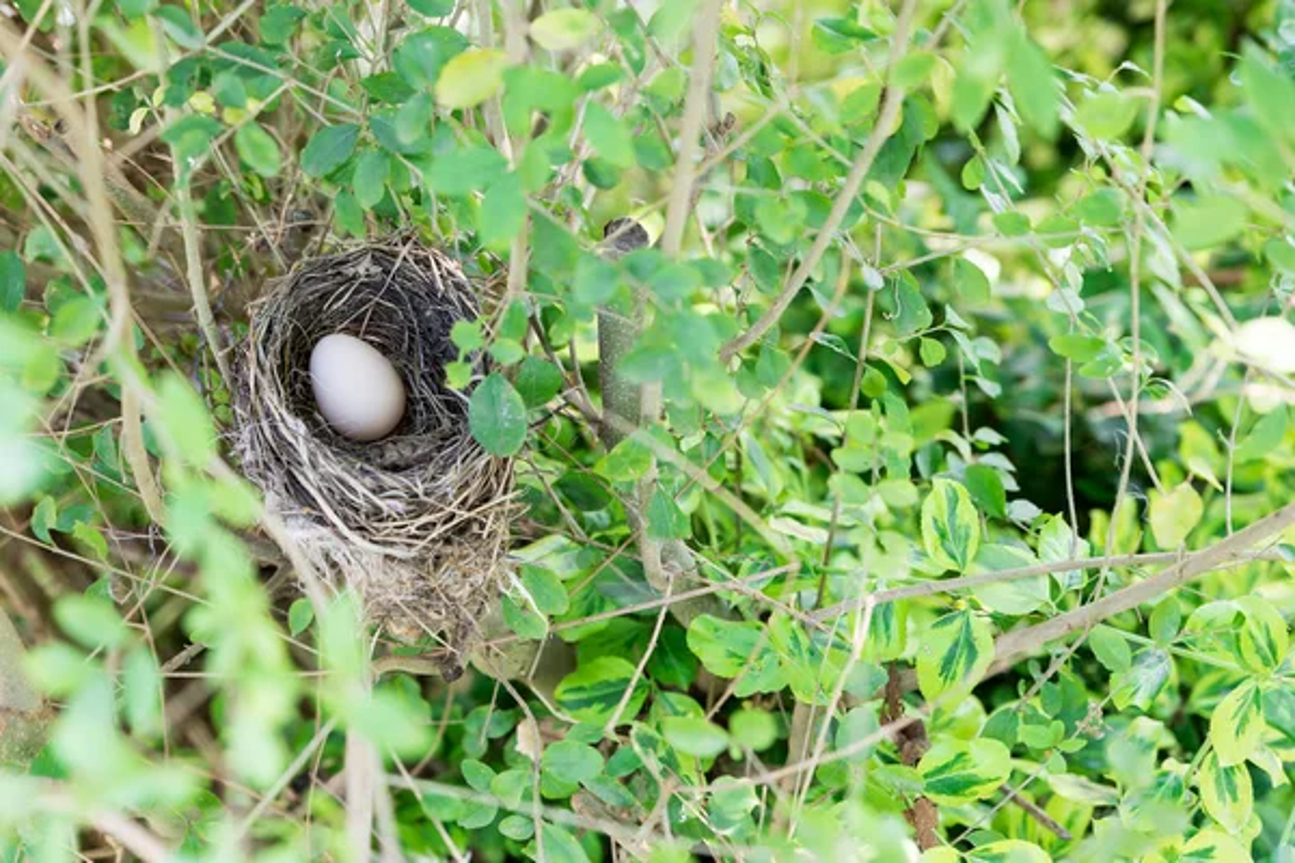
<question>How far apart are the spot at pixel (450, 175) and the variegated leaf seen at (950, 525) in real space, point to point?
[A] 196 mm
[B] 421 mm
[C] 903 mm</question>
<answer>[A]</answer>
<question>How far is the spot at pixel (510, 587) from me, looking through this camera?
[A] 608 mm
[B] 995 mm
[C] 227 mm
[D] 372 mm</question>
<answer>[A]</answer>
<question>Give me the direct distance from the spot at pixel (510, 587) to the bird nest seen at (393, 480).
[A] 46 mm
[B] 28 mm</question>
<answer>[A]</answer>
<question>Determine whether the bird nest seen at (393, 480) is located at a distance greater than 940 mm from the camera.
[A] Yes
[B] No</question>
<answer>[B]</answer>
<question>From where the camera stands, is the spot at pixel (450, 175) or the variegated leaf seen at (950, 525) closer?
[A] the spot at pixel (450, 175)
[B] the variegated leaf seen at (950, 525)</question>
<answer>[A]</answer>
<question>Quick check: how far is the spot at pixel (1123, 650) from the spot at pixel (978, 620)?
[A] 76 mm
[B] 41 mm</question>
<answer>[B]</answer>
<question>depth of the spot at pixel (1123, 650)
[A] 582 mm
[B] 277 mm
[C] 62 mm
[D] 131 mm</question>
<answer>[A]</answer>
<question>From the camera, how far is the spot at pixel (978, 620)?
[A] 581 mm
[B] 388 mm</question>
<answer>[A]</answer>
